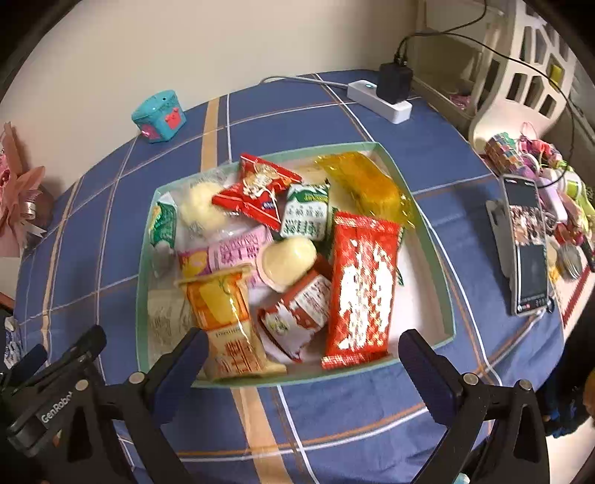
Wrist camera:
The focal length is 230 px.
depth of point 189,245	0.218 m
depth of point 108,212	0.289 m
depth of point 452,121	0.344 m
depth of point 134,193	0.294 m
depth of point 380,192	0.200 m
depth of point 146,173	0.308 m
